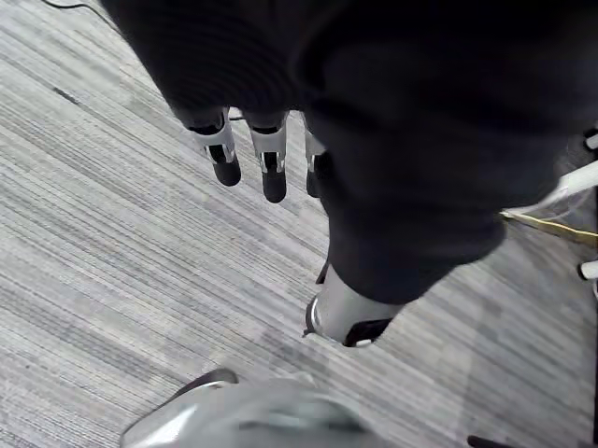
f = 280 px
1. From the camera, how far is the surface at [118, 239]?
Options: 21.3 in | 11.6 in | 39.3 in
21.3 in
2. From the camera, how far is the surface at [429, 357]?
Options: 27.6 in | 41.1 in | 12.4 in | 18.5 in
27.6 in
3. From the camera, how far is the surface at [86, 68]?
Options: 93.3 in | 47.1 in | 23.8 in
23.8 in
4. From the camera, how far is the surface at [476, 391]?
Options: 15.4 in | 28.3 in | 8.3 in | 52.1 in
28.3 in
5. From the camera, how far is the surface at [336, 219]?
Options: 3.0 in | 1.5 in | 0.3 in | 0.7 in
3.0 in
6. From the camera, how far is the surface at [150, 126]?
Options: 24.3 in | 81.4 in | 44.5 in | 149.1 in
24.3 in
